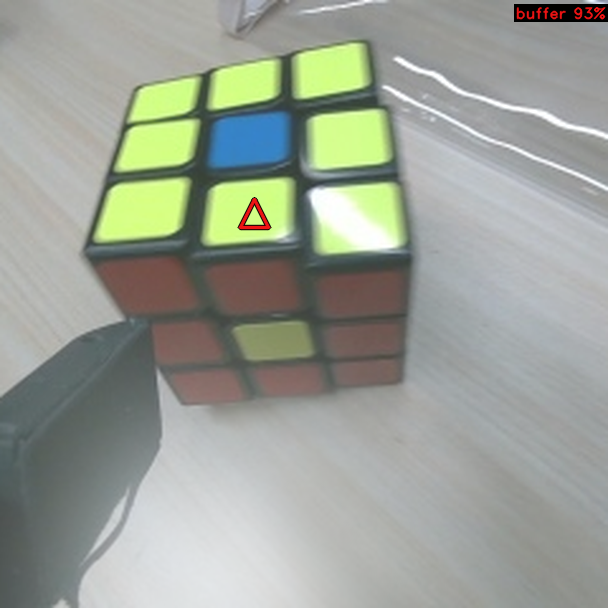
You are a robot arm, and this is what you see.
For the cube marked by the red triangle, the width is 5.6 cm.
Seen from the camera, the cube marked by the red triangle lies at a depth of 9.7 cm.
